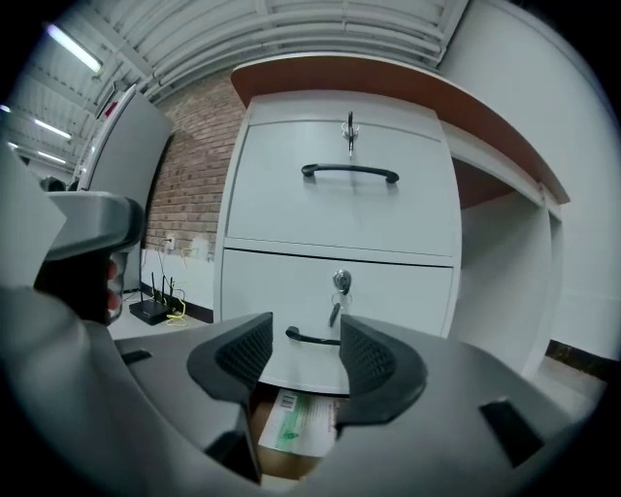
<question>Estimate depth: the surface at (295, 204). Answer in a sentence.</question>
<answer>The depth of the surface at (295, 204) is 167 mm.</answer>
<question>Estimate depth: the surface at (335, 379). Answer in a sentence.</question>
<answer>The depth of the surface at (335, 379) is 152 mm.</answer>
<question>Estimate depth: the surface at (210, 242). Answer in a sentence.</question>
<answer>The depth of the surface at (210, 242) is 765 mm.</answer>
<question>Estimate depth: the surface at (206, 148). Answer in a sentence.</question>
<answer>The depth of the surface at (206, 148) is 815 mm.</answer>
<question>Estimate depth: the surface at (379, 257). Answer in a sentence.</question>
<answer>The depth of the surface at (379, 257) is 155 mm.</answer>
<question>Estimate depth: the surface at (341, 205). Answer in a sentence.</question>
<answer>The depth of the surface at (341, 205) is 162 mm.</answer>
<question>Camera distance of the surface at (262, 284)? Answer in a sentence.</question>
<answer>The camera depth at the surface at (262, 284) is 166 mm.</answer>
